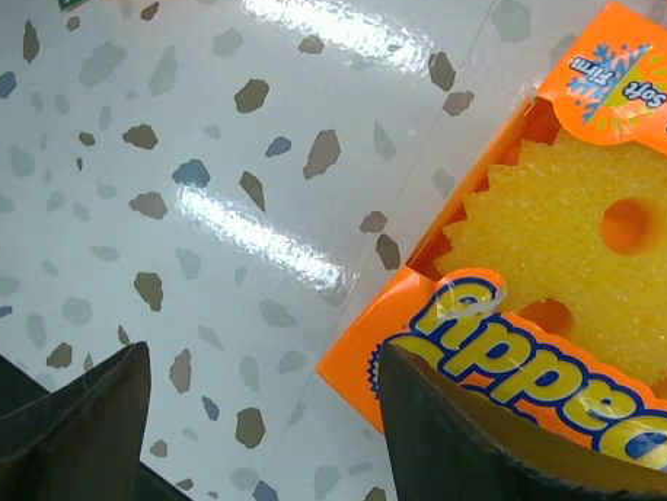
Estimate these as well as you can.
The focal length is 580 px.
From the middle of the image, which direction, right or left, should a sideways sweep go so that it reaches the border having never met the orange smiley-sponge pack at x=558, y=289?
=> left
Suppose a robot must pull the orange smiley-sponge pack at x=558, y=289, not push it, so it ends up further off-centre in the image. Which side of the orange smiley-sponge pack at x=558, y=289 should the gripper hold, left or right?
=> right
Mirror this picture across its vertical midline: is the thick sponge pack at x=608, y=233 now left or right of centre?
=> left
